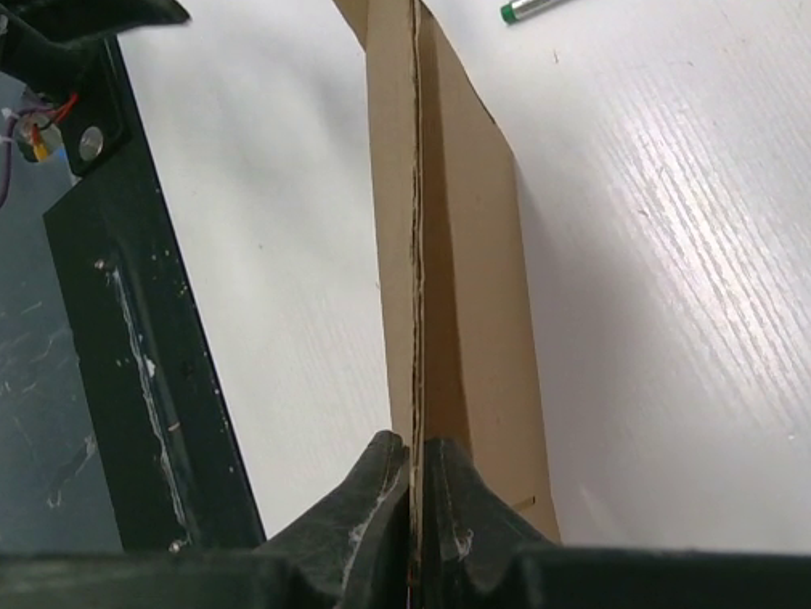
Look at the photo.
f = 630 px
In the approach direction, what's the distance between the fingertips and the green-and-white marker pen at column 522, row 12? Spell it out. Twelve inches
For alignment with the green-and-white marker pen at column 522, row 12, would you move the gripper left or right? Right
